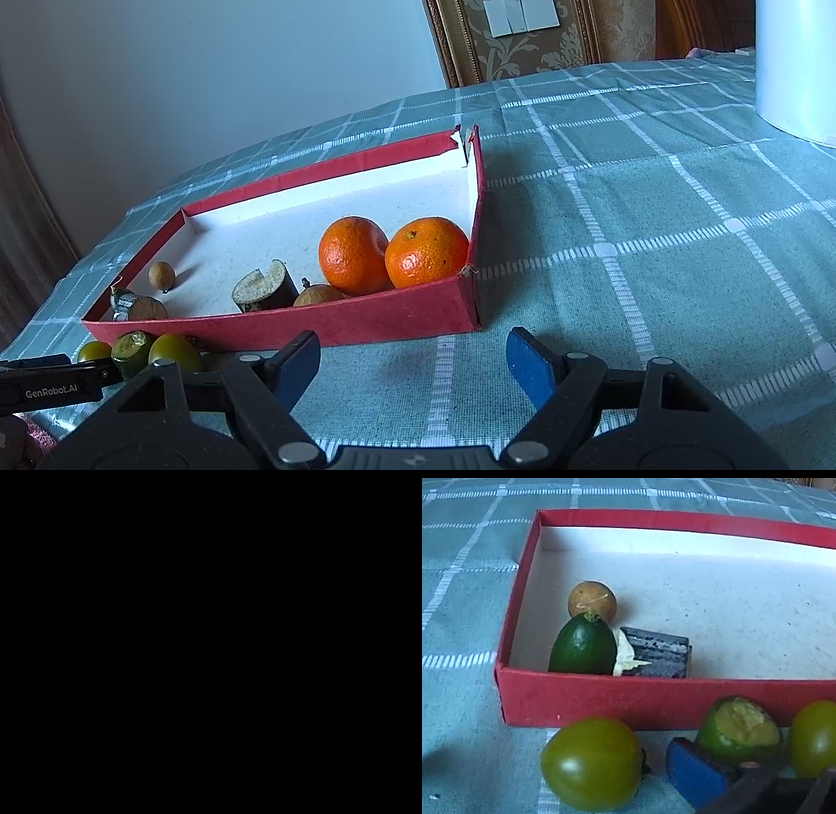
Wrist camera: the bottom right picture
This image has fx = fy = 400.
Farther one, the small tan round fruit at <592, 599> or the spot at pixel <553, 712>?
the small tan round fruit at <592, 599>
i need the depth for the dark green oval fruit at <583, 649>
16 cm
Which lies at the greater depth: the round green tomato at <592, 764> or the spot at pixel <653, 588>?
the spot at pixel <653, 588>
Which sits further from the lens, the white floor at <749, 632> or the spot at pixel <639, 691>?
the white floor at <749, 632>
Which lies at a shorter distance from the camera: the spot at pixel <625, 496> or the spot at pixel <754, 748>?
the spot at pixel <754, 748>
